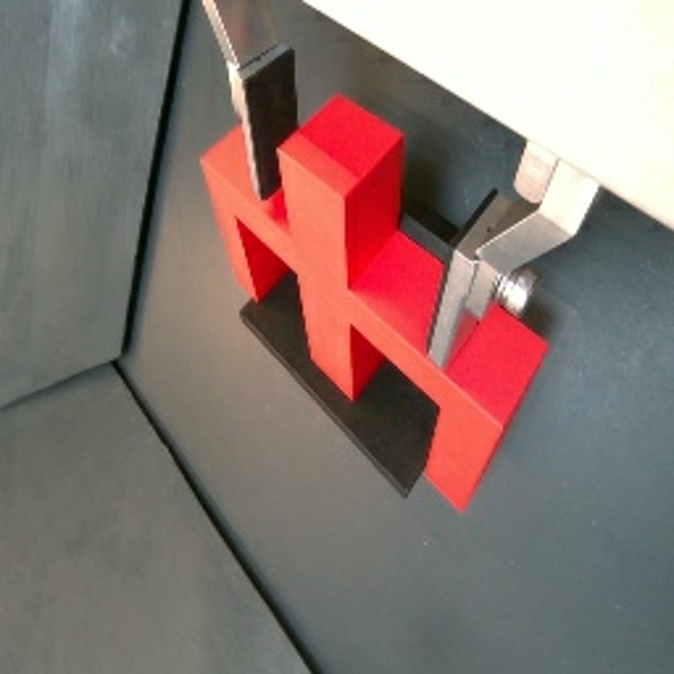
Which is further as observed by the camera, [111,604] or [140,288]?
[140,288]

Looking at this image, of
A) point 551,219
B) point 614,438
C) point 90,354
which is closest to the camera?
point 551,219

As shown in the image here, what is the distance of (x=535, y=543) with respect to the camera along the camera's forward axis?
19.2 cm

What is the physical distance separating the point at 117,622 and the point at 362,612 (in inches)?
7.30

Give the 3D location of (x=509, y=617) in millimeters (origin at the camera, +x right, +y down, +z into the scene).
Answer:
(89, 105, 202)

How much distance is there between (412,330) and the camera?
0.142 metres

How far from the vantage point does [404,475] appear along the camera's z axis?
0.189m

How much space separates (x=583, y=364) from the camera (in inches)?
6.83

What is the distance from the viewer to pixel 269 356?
0.279 m

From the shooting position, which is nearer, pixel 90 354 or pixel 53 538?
pixel 53 538

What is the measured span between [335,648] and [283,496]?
0.082 m

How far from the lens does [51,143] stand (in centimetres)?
30.6

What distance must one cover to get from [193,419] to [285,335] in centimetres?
14.8

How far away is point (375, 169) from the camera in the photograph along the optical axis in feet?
0.427

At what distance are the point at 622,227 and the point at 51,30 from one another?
0.354m

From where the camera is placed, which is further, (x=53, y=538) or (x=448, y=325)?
(x=53, y=538)

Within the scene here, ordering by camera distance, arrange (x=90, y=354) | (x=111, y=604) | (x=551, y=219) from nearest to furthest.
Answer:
(x=551, y=219) < (x=111, y=604) < (x=90, y=354)

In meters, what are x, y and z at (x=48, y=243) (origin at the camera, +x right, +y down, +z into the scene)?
(-0.229, -0.057, 0.332)

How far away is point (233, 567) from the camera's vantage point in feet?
1.004

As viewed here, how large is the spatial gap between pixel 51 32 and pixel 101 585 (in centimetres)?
30.4

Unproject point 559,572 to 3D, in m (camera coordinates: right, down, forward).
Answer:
(0.105, 0.081, 0.187)

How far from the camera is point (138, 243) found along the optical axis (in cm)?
34.0

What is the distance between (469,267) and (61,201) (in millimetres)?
335
